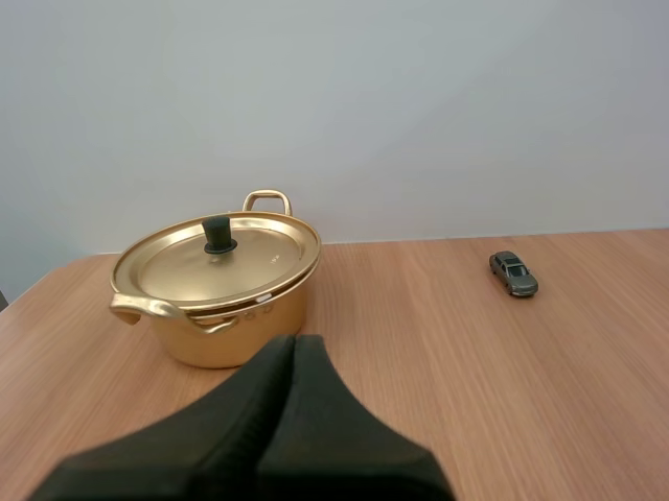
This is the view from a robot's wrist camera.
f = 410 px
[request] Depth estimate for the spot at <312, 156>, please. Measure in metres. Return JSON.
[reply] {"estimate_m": 0.455}
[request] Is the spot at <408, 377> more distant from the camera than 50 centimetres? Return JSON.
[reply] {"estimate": false}
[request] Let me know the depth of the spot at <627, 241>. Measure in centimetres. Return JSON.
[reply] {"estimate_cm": 47.2}
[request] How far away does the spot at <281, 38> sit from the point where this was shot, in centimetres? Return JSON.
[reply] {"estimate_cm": 39.7}
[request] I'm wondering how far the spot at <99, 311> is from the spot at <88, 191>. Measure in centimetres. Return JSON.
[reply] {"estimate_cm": 15.9}
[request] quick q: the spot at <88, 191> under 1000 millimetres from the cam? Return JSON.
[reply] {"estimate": true}
